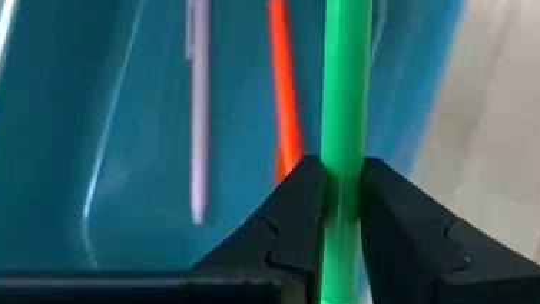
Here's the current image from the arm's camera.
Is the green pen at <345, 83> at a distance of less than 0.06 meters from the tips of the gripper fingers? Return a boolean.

True

